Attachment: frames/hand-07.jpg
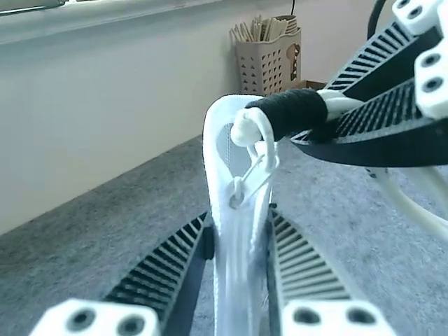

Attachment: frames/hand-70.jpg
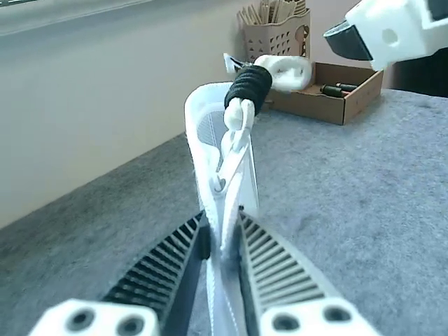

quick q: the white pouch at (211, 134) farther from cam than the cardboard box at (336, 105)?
no
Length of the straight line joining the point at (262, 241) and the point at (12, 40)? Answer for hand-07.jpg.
47.5 cm
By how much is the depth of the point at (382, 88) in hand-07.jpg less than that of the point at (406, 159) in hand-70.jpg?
34.4 cm
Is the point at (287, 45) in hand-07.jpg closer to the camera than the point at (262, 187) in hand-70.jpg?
no
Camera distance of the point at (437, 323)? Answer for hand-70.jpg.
28.2 cm
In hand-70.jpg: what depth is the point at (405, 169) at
47.0 cm
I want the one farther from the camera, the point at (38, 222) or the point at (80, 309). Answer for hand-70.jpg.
the point at (38, 222)
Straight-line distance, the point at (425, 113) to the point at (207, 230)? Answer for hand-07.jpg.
8.7 cm
